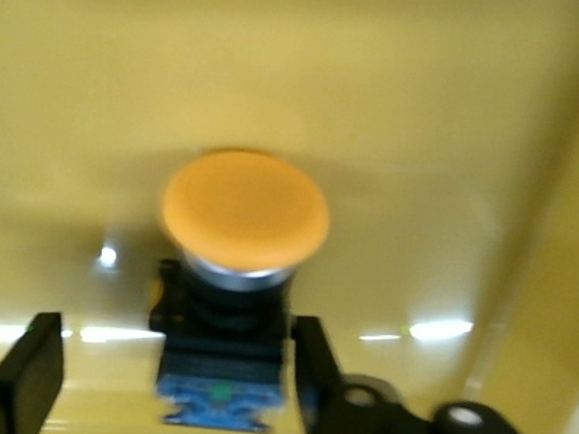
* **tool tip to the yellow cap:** 54 mm
